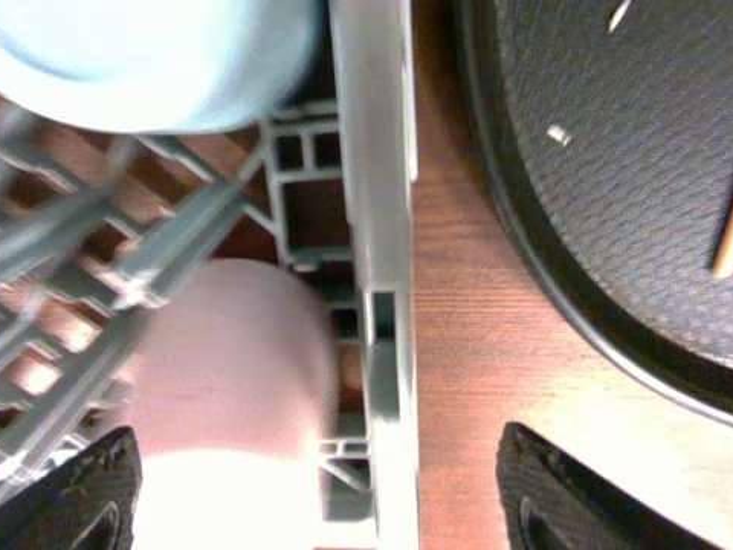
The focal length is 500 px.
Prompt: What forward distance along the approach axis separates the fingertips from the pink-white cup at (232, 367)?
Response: approx. 3.9 centimetres

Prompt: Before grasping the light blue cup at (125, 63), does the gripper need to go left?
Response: yep

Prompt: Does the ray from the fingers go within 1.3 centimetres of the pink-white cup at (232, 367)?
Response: nope

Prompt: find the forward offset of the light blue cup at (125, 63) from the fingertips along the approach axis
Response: approx. 1.5 centimetres

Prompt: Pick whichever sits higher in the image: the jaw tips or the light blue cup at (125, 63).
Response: the light blue cup at (125, 63)

